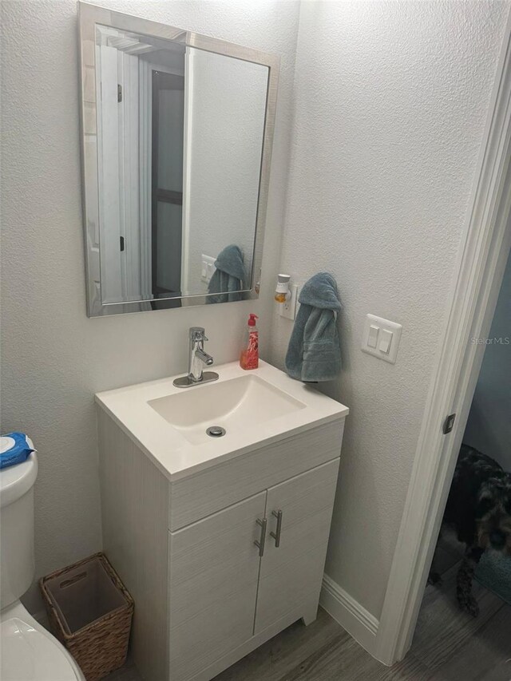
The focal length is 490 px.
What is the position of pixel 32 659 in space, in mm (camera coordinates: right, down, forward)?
(-507, 724, 1106)

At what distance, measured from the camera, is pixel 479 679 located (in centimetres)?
159

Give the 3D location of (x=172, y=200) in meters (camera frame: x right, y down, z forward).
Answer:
(-0.24, -0.41, 1.42)

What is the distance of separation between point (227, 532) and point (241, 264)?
840mm

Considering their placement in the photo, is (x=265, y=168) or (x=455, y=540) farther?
(x=455, y=540)

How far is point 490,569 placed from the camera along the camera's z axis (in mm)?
1964

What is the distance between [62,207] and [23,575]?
3.10 ft

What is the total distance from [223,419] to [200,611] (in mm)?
553

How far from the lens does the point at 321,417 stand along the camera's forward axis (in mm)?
1408

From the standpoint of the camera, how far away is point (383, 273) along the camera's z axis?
54.9 inches

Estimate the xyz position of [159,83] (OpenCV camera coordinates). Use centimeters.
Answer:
(-26, -68, 129)

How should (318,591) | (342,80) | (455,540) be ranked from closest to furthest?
1. (342,80)
2. (318,591)
3. (455,540)

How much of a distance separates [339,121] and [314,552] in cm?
135

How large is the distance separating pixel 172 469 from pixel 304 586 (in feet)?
2.67

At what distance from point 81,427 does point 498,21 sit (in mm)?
1481

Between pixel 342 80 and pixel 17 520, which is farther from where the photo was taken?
pixel 342 80

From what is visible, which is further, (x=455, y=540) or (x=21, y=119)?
(x=455, y=540)

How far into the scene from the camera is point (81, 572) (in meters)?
1.58

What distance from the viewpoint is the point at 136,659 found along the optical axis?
154 centimetres

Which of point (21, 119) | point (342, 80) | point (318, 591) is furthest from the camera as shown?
point (318, 591)

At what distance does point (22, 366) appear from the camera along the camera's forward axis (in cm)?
130

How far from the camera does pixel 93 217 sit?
1283 mm

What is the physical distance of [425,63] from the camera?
1212 millimetres
